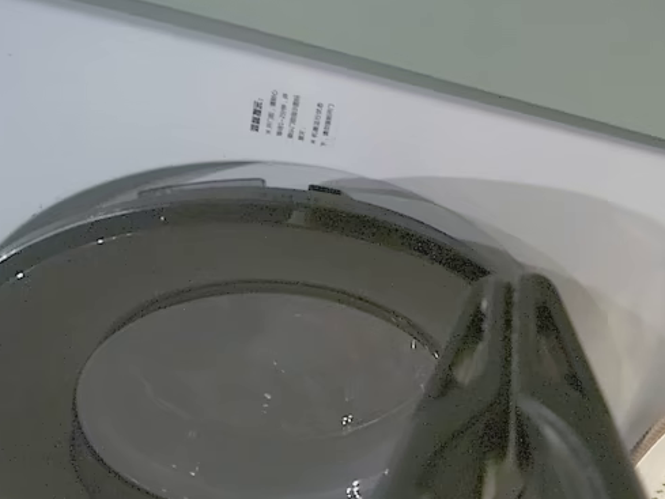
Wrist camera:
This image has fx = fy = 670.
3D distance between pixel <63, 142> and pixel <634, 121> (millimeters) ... 346
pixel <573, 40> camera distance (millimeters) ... 373
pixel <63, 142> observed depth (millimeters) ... 435
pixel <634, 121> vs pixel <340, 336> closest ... pixel <634, 121>
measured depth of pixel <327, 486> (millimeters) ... 667
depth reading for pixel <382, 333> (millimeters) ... 541
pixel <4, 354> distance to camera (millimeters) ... 512
